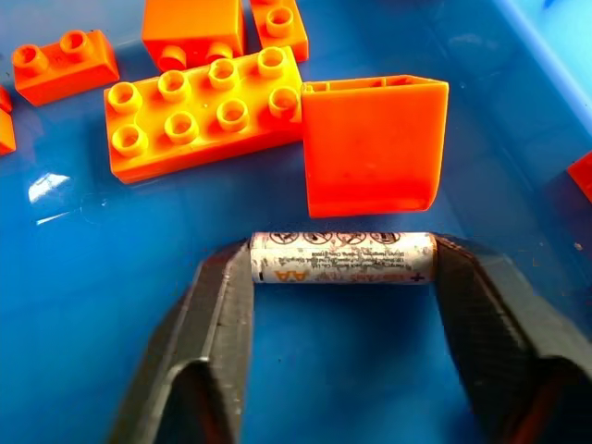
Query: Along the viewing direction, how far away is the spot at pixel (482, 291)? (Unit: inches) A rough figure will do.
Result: 3 inches
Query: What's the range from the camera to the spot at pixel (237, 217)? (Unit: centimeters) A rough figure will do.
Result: 11 centimeters
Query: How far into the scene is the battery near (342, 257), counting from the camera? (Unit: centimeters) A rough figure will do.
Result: 9 centimeters
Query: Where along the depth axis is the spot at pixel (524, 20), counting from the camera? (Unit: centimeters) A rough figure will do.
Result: 11 centimeters
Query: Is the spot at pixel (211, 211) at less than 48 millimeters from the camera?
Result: no
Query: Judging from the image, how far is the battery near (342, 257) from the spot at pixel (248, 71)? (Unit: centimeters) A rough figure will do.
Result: 6 centimeters
